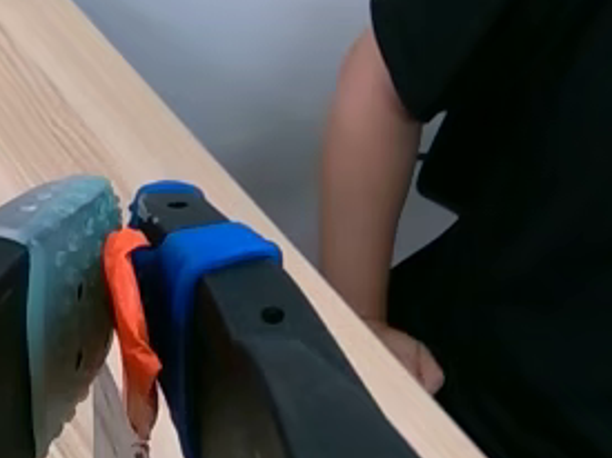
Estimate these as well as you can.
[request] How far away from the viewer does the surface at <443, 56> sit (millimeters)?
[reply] 709 millimeters
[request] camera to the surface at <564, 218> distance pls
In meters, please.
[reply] 0.665 meters
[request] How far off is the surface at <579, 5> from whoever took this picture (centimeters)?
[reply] 64.0 centimeters
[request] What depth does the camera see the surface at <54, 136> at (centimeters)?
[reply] 62.4 centimeters
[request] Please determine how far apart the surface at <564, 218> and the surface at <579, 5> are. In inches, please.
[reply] 6.1 inches
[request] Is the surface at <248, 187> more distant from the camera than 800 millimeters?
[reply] Yes
